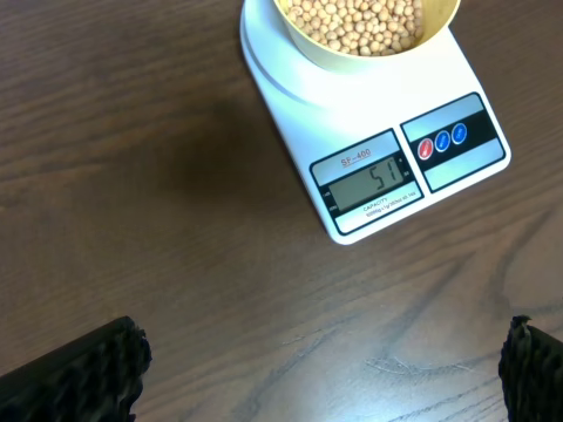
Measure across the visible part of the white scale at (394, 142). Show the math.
Physical span: about 15.1 cm
Edges: (279, 131), (458, 46)
Span in pixels = sqrt((458 - 279)^2 + (131 - 46)^2) = 198 px
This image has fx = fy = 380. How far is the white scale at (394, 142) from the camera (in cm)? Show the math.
Depth = focal length * physical span / span in pixels = 380 * 15.1 / 198 = 29.0 cm
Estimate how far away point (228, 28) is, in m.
0.301
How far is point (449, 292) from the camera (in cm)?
27.9
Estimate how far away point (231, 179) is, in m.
0.280
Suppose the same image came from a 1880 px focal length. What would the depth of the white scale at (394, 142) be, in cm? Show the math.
Depth = focal length * physical span / span in pixels = 1880 * 15.1 / 198 = 143.4 cm
